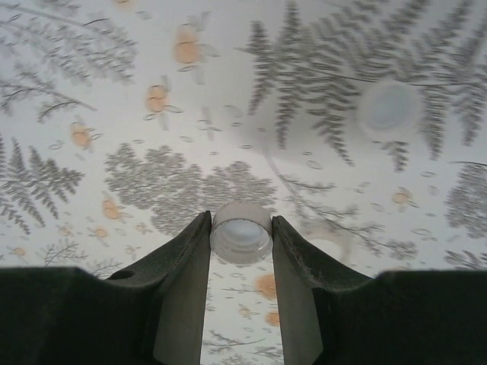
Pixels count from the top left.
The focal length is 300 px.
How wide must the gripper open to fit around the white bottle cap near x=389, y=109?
Roughly 0.034 meters.
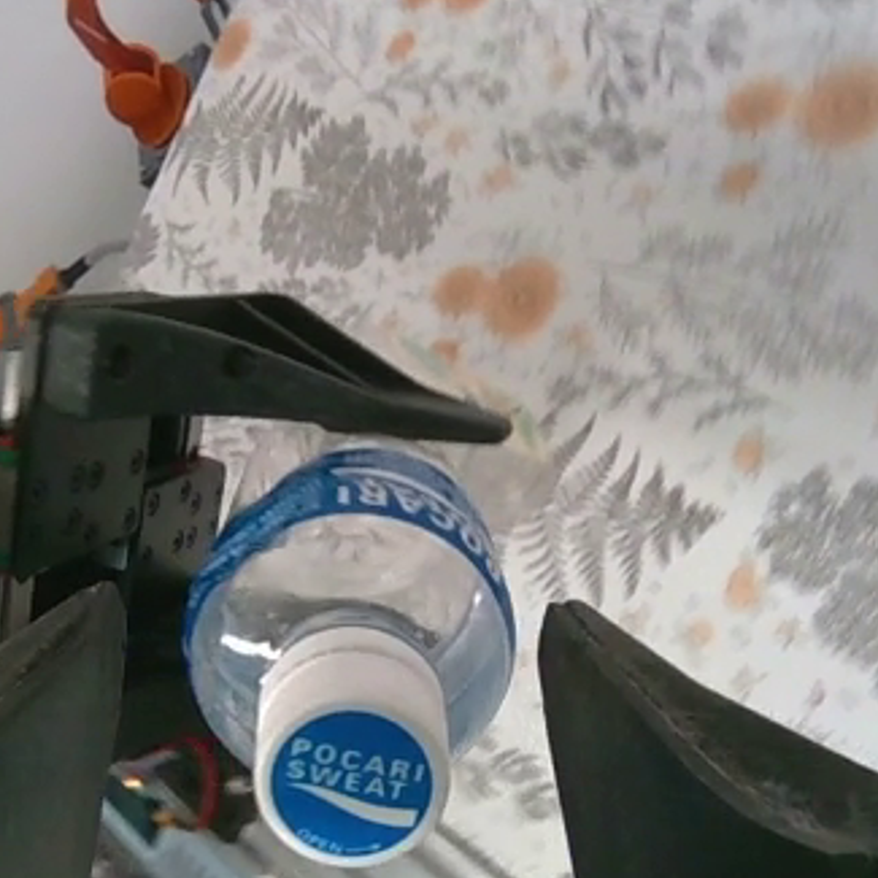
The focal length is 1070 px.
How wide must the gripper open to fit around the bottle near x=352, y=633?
Roughly 0.061 meters.
